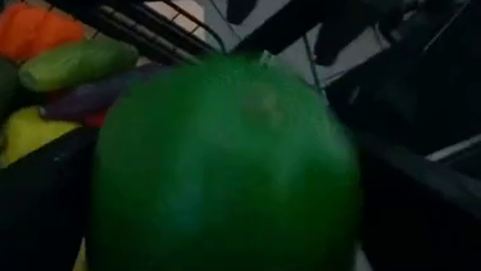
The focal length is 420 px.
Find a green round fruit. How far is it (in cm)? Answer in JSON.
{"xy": [226, 190], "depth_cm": 7.4}
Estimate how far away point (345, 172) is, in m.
0.083
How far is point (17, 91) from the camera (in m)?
0.312
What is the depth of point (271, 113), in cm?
7.9
